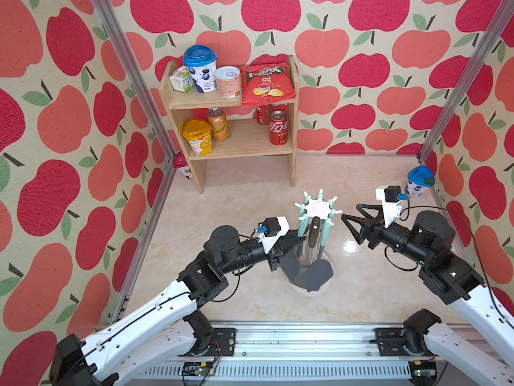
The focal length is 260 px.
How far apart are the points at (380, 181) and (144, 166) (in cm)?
97.7
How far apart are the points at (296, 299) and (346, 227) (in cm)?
32.4
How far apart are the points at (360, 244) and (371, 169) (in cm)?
62.7
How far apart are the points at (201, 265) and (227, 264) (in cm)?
6.6
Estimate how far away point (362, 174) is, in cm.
116.6
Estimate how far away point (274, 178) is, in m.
1.147
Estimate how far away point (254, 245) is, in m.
0.591
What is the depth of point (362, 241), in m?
0.614
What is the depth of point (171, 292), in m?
0.510
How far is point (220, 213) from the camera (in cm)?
103.3
